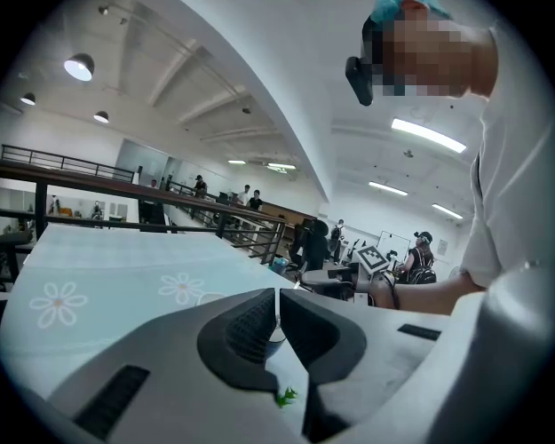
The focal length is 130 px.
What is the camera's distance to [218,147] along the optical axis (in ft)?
18.42

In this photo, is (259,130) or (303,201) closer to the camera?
(259,130)

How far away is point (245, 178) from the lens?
6.05 meters

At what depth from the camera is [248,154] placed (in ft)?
18.81

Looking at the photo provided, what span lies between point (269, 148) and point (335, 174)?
2724 millimetres

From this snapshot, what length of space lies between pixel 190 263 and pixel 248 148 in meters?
6.04

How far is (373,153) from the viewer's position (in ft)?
9.77

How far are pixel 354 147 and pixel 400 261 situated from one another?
14.087 ft

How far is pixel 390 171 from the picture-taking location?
3.34m

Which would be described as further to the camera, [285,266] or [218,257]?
[285,266]

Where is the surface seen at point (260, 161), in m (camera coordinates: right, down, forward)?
(-0.736, -2.665, 5.560)

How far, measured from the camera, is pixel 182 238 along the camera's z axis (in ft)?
2.36

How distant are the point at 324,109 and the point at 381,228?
4453mm

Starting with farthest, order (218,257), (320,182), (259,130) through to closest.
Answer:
1. (259,130)
2. (320,182)
3. (218,257)

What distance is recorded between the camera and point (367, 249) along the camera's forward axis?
0.27m

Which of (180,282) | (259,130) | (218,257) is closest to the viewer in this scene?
(180,282)

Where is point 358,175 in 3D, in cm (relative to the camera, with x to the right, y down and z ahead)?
(297.4, -172.8, 438.4)

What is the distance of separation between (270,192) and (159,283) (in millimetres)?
5858

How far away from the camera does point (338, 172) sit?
15.719 ft

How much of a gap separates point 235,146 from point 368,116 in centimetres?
525.3

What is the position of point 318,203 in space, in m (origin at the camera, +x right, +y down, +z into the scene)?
(1.660, -0.744, 5.309)

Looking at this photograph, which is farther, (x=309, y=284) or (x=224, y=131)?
(x=224, y=131)

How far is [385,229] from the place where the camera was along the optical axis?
4248 mm
